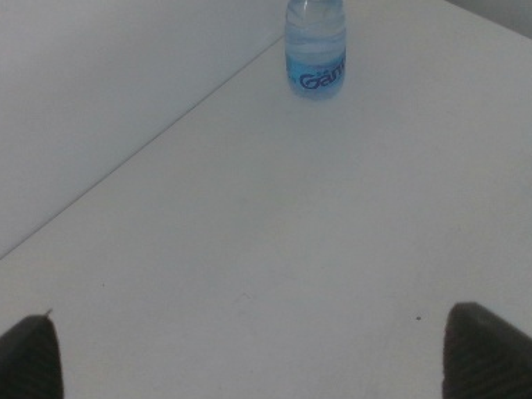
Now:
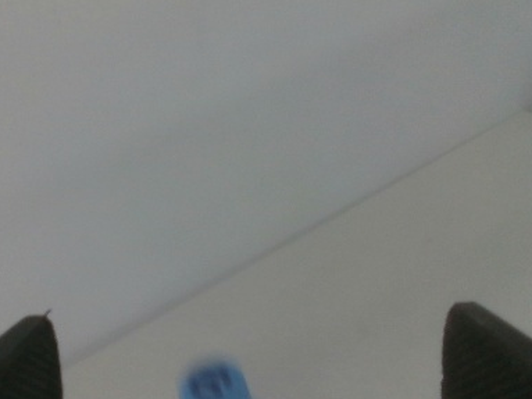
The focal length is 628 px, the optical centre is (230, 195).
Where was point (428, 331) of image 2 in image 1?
[295, 194]
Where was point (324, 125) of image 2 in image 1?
[194, 17]
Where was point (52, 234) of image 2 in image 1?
out of view
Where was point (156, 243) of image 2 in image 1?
[53, 149]
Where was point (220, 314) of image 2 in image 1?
[120, 199]
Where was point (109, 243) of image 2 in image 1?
[10, 157]
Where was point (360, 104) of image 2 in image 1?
out of view
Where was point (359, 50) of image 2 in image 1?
out of view
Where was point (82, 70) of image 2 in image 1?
out of view
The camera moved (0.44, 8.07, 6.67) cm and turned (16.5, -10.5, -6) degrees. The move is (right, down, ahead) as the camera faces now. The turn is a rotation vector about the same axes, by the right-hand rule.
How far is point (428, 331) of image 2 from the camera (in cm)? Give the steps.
Same point in image 1: (295, 194)
Lens distortion: small
Without the rotation = (295, 194) rotated by (-16.5, 10.5, 6) degrees = (411, 398)
Disparity in y = 398 - 331 = 67 px
Pixels from centre = 398 - 195 = 203 px
Depth = (focal length * move down - pixels from centre * move ahead) / disparity = (628 * 8.07 - 203 * 6.67) / 67 = (5067.96 - 1354.01) / 67 = 3713.95 / 67 = 55.4 cm
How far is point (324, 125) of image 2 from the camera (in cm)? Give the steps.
Same point in image 1: (194, 17)
Lens distortion: small
Without the rotation = (194, 17) rotated by (-16.5, 10.5, 6) degrees = (318, 205)
Disparity in y = 205 - 125 = 80 px
Pixels from centre = 205 - 195 = 10 px
Depth = (focal length * move down - pixels from centre * move ahead) / disparity = (628 * 8.07 - 10 * 6.67) / 80 = (5067.96 - 66.7) / 80 = 5001.26 / 80 = 62.5 cm
